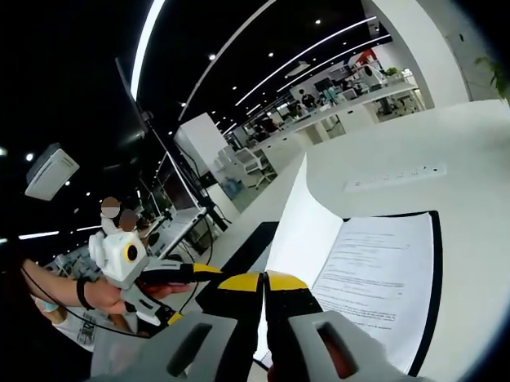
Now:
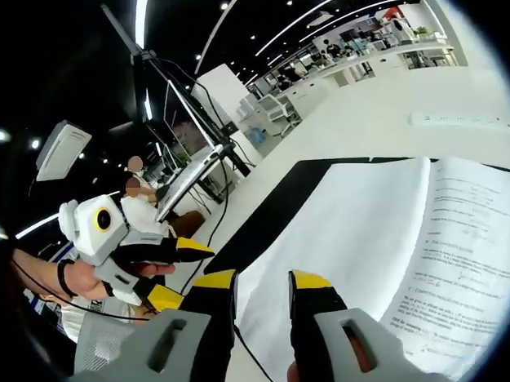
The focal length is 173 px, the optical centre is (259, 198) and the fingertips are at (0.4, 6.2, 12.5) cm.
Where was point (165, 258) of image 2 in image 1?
[181, 280]
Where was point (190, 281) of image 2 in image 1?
[186, 304]
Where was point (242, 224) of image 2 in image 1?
[222, 267]
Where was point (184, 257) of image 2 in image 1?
[198, 278]
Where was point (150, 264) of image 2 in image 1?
[169, 285]
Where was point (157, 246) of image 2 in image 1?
[176, 270]
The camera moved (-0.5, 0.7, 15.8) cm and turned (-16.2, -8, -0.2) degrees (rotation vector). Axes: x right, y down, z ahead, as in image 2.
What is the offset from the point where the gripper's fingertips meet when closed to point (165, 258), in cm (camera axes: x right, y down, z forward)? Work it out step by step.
Match in image 1: (181, 280)
Lens distortion: too large to triangulate
Estimated depth ~ 18.3 cm
Right of the camera ~ -11.8 cm
Down from the camera ~ 7.6 cm
From the fingertips = (right, down, depth) - fingertips = (-11.8, 7.6, 18.3) - (0.4, 6.2, 12.5) = (-12.2, 1.4, 5.8) cm
Is that point where the fingertips would close? no
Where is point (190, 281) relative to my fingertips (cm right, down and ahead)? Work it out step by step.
Match in image 1: (186, 304)
Lens distortion: too large to triangulate
Estimated depth ~ 30.5 cm
Right of the camera ~ -14.3 cm
Down from the camera ~ 17.1 cm
From the fingertips = (right, down, depth) - fingertips = (-14.3, 17.1, 30.5) - (0.4, 6.2, 12.5) = (-14.7, 10.9, 18.0) cm
Is that point where the fingertips would close? no
